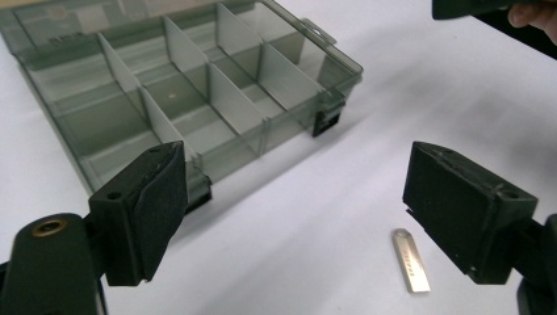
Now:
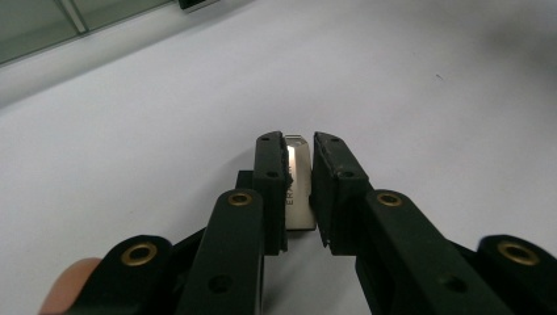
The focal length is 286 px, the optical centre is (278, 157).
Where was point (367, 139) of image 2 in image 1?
hidden
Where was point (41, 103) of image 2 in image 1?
[247, 205]
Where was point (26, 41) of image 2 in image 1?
[236, 166]
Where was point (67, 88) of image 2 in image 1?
[259, 195]
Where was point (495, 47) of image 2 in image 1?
[509, 157]
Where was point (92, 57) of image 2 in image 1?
[267, 172]
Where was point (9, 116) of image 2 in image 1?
[233, 215]
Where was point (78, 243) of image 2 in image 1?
[296, 299]
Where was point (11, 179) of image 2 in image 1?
[247, 257]
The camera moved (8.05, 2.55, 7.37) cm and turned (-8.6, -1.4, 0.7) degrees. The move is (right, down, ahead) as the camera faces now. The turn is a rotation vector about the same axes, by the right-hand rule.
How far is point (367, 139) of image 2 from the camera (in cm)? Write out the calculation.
Match in image 1: hidden, so can't triangulate
Estimated depth: about 12.7 cm
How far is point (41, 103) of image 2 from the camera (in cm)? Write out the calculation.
Match in image 1: (247, 205)
Lens distortion: small
With the camera's turn undone = (247, 205) rotated by (8.6, 1.4, -0.7) degrees = (255, 162)
Parallax in x = 255 - 41 = 214 px
Pixels from centre = 255 - 278 = -23 px
Depth = (focal length * move right - pixels from centre * move ahead) / parallax = (286 * 8.05 - (-23) * 7.37) / 214 = (2302.3 - (-169.51)) / 214 = 2471.81 / 214 = 11.6 cm
